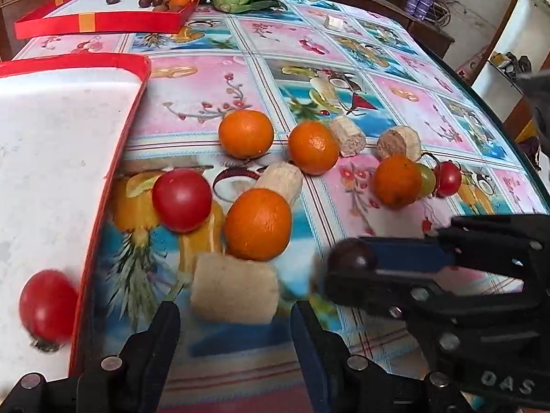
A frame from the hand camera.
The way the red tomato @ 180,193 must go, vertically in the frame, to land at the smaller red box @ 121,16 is up.
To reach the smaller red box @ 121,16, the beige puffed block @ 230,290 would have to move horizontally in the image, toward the left.
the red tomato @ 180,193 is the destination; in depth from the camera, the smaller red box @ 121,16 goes closer
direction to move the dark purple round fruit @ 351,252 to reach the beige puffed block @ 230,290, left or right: left
